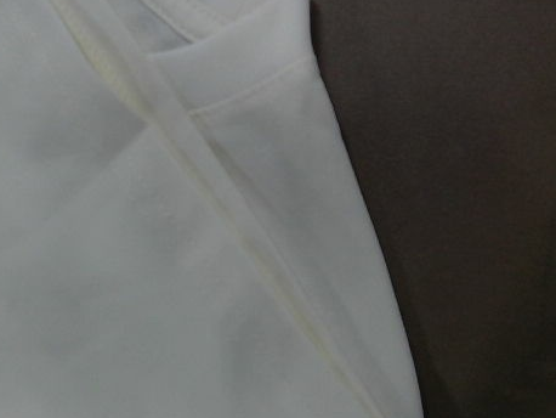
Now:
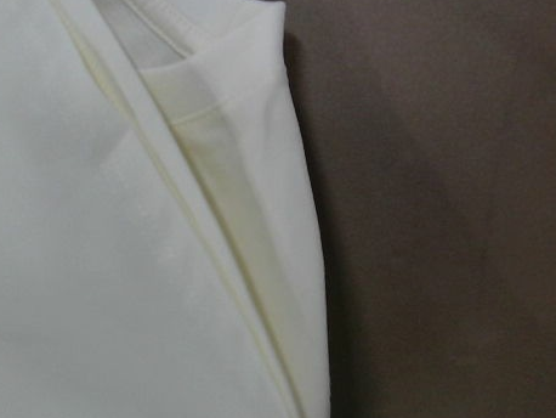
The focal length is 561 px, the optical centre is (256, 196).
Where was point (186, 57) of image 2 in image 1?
[193, 41]
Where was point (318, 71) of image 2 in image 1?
[348, 53]
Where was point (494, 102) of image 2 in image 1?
out of view
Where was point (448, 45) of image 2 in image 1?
[504, 21]
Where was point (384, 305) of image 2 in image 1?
[428, 327]
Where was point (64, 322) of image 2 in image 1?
[57, 345]
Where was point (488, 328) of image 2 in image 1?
[554, 355]
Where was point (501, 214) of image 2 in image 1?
out of view
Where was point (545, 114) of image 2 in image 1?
out of view
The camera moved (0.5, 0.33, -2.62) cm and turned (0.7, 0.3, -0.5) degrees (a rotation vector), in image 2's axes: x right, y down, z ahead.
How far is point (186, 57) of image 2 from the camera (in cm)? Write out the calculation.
Same point in image 1: (193, 41)
Lens distortion: small
Without the rotation = (193, 41) rotated by (-0.7, -0.3, 0.5) degrees = (192, 48)
Shift in y = 48 - 57 = -9 px, too small to triangulate
Depth ≈ 19.5 cm
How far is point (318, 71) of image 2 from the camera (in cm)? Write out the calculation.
Same point in image 1: (348, 53)
Lens distortion: small
Without the rotation = (348, 53) rotated by (-0.7, -0.3, 0.5) degrees = (346, 61)
Shift in x = 346 - 318 = 28 px
Pixels from centre = 346 - 256 = 90 px
Depth = (focal length · move right - pixels from centre · move ahead) / shift = (561 · 0.5 - 90 · (-2.62)) / 28 = (280.5 - (-235.8)) / 28 = 516.3 / 28 = 18.4 cm
